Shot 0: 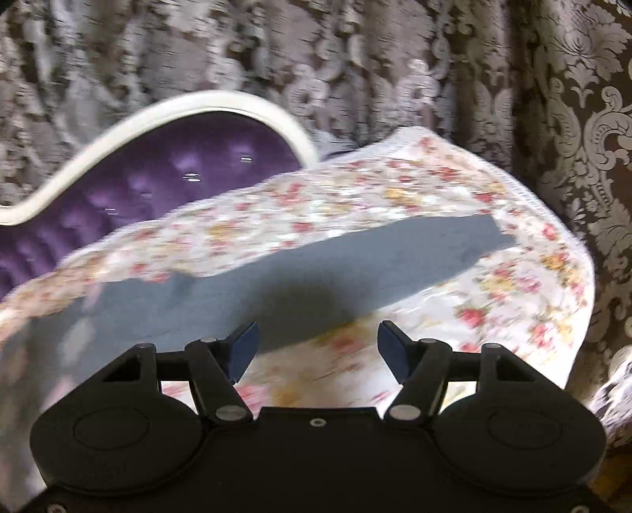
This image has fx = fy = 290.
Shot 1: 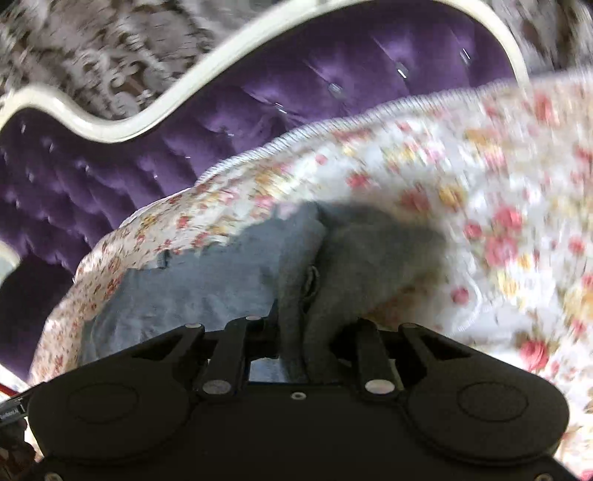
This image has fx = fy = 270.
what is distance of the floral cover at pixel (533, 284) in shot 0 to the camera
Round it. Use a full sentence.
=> By my estimate, the floral cover at pixel (533, 284) in shot 0 is 23 centimetres from the camera.
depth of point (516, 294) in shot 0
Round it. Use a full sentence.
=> The camera's distance to point (516, 294) in shot 0 comes out to 22 centimetres.
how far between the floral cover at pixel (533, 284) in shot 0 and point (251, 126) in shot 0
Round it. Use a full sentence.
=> From the floral cover at pixel (533, 284) in shot 0 to point (251, 126) in shot 0 it is 47 centimetres.
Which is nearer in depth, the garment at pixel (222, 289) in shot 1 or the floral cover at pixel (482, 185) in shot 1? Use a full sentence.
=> Between the floral cover at pixel (482, 185) in shot 1 and the garment at pixel (222, 289) in shot 1, the nearer to the camera turns out to be the floral cover.
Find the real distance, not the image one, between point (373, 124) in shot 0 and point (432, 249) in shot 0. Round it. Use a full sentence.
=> The distance from point (373, 124) in shot 0 to point (432, 249) in shot 0 is 36 centimetres.
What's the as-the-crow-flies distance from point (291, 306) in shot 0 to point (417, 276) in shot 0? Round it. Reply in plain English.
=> Straight-line distance, point (291, 306) in shot 0 to point (417, 276) in shot 0: 12 centimetres.
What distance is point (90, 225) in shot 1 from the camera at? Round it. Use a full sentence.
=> The distance between the lens and point (90, 225) in shot 1 is 52 centimetres.
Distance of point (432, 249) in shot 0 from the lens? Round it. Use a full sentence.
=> The estimated depth of point (432, 249) in shot 0 from the camera is 28 centimetres.
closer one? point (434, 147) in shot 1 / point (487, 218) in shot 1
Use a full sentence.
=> Between point (434, 147) in shot 1 and point (487, 218) in shot 1, the one closer to the camera is point (487, 218) in shot 1.
